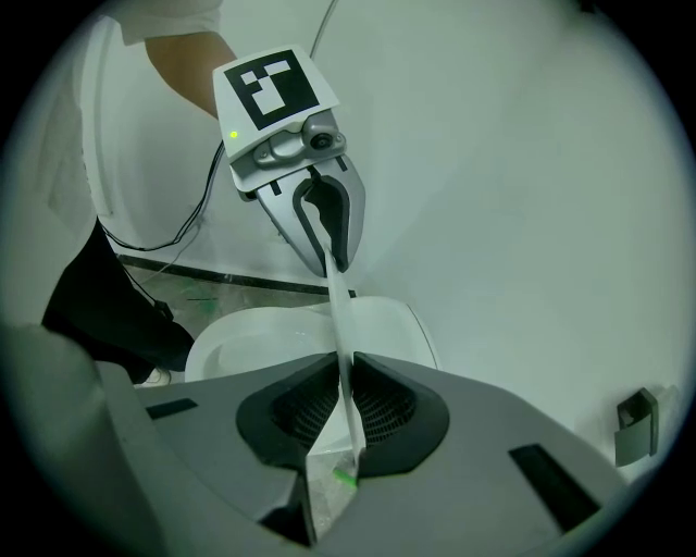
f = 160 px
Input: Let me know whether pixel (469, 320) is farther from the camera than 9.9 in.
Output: Yes
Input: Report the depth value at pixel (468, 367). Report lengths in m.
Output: 0.491 m
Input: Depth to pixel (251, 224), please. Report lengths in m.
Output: 0.609 m
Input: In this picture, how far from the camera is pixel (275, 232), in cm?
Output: 67.4 cm
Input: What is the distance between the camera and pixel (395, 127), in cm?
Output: 42.9 cm
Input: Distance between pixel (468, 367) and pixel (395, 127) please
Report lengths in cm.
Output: 88.9 cm
